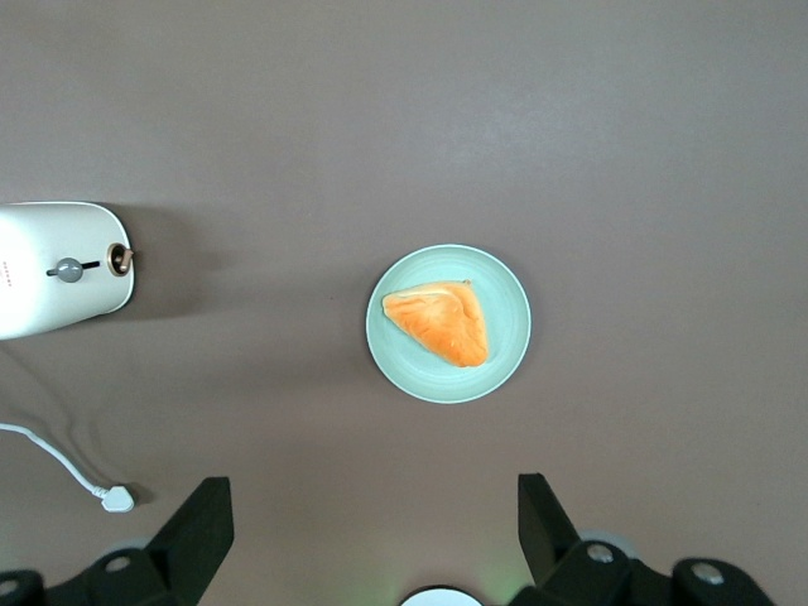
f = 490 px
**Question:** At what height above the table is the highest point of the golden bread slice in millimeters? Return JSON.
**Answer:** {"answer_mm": 44}

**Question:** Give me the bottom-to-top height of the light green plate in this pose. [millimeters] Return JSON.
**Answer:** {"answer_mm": 16}

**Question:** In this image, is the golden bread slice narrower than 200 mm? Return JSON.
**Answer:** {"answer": true}

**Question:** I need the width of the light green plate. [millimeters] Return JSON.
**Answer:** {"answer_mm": 202}

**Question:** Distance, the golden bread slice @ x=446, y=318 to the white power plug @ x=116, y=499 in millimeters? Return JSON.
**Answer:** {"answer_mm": 516}

